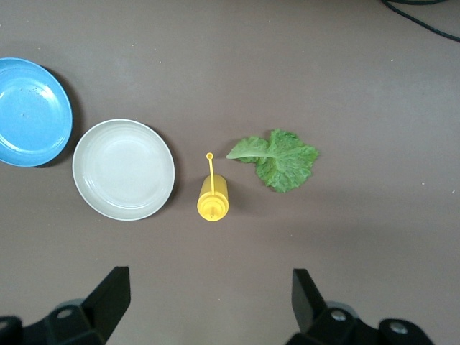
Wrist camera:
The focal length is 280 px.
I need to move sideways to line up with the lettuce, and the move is 4 inches to the right.
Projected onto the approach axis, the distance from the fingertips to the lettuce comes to 15 inches.
